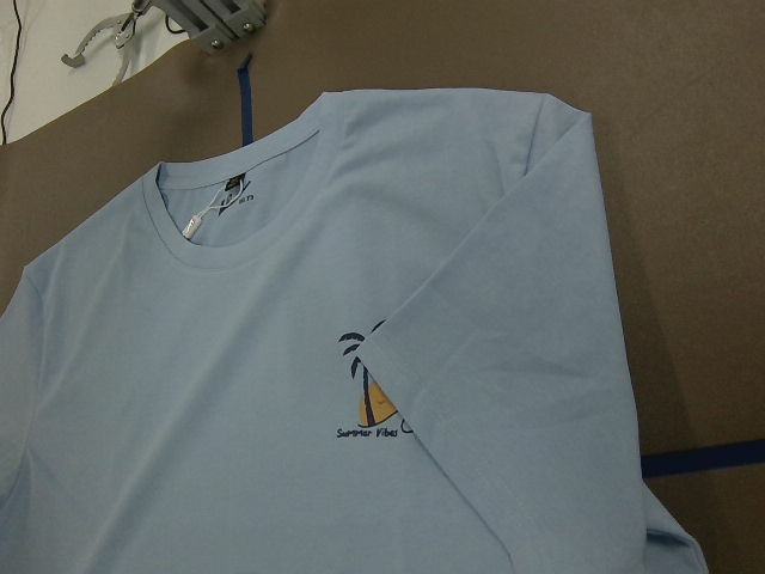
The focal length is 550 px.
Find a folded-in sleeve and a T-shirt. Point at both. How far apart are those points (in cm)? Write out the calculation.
Folded-in sleeve: pixel (500, 361), depth ≈ 30.1 cm
T-shirt: pixel (367, 377), depth ≈ 33.5 cm
Gap in the image plane ≈ 7.5 cm
Depth gap = 33.5 − 30.1 = 3.4 cm
Straight-line distance = √(gap in the image plane² + depth gap²) = √(7.5² + 3.4²) = 8.2 cm
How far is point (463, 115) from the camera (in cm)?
35.4
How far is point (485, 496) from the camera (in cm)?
28.3
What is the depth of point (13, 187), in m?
0.564
